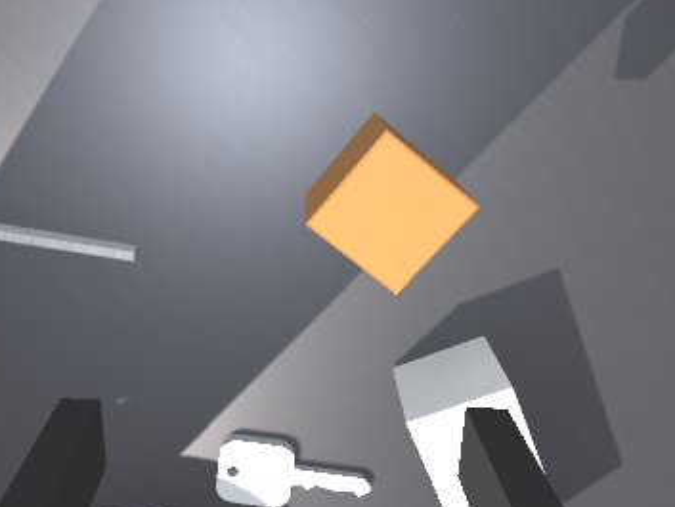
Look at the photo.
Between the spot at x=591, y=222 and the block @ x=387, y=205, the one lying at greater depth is the spot at x=591, y=222.
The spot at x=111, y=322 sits 21cm from the camera.
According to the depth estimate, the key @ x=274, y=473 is 22cm from the camera.
